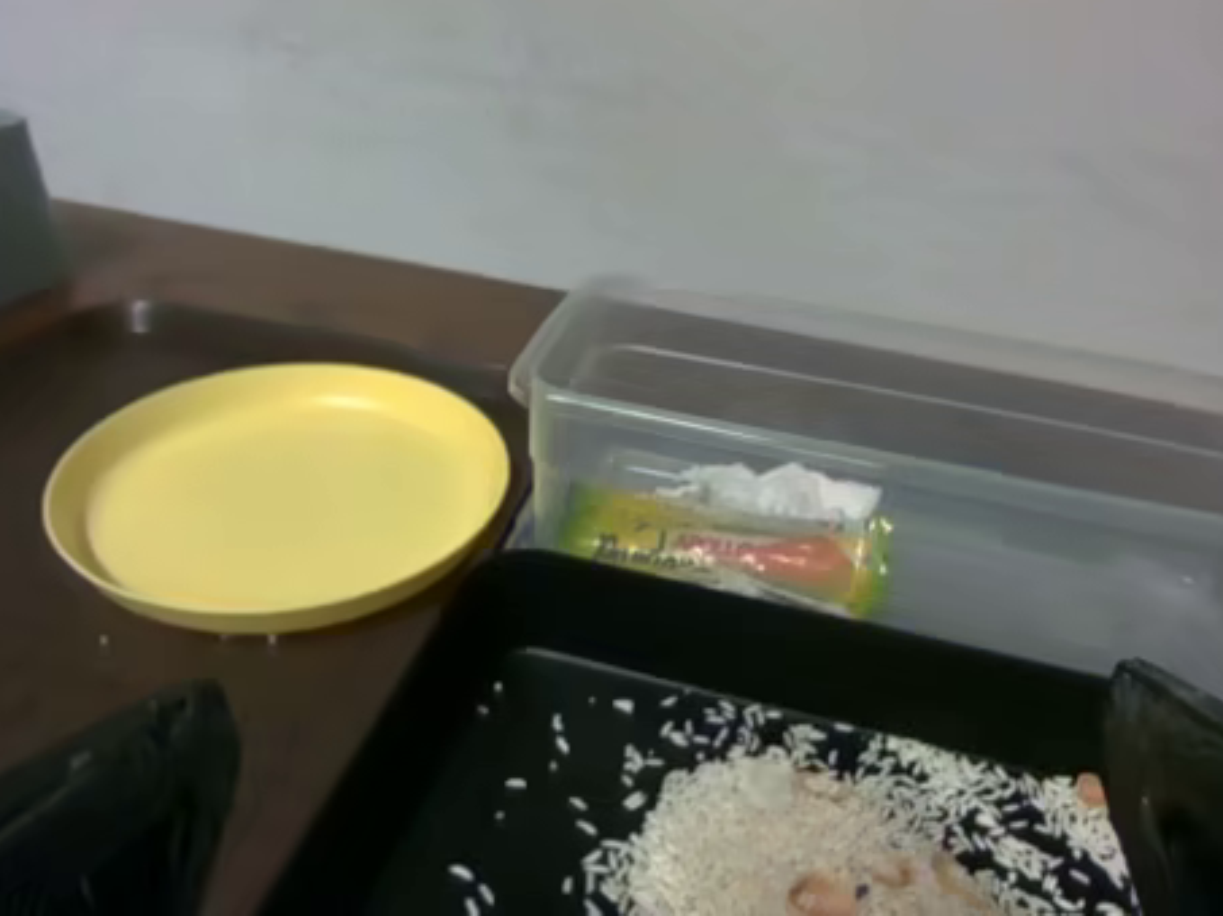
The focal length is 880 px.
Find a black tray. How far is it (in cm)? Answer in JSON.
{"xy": [568, 630], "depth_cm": 32.2}
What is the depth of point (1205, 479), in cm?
38.1
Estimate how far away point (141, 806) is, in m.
0.081
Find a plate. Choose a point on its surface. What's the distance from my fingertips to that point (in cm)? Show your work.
Where the fingertips would meet: at (646, 748), depth ≈ 9.5 cm
Plate: at (274, 495), depth ≈ 38.6 cm
Forward = object depth - fingertip depth = 38.6 - 9.5 = 29.1 cm
Right of the fingertips ≈ -16.5 cm
Down from the fingertips ≈ -0.4 cm
Total distance = √(forward² + right² + down²) = √(29.1² + (-16.5)² + (-0.4)²) = 33.5 cm
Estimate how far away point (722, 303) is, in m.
0.391
